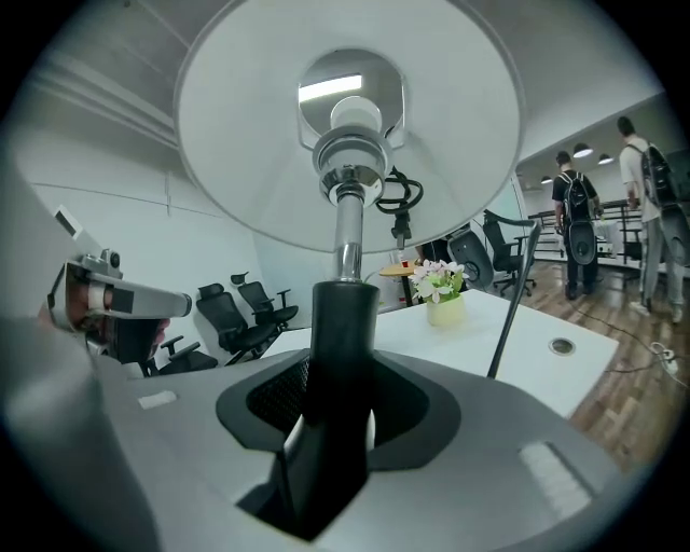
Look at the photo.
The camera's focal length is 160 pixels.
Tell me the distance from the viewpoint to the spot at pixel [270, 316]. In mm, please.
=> 2017
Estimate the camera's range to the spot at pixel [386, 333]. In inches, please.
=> 18.7
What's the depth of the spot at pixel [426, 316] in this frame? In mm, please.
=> 506
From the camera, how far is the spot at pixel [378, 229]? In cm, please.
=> 15.4
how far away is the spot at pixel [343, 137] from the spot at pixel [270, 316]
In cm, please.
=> 225.9
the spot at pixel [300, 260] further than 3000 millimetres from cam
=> no
